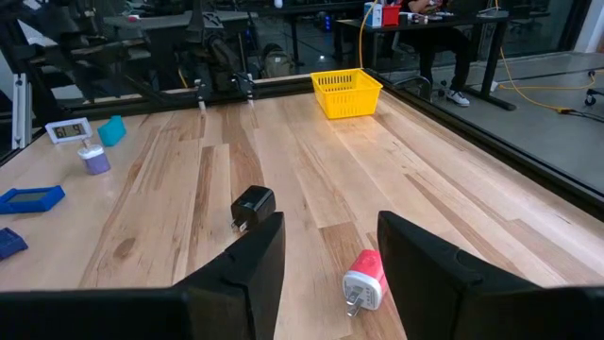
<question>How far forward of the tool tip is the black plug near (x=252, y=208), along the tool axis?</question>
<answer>17.9 centimeters.</answer>
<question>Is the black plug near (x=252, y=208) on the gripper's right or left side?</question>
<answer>Left.</answer>
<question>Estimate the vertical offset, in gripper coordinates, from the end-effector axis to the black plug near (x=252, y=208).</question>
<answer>Down by 8.8 centimeters.</answer>
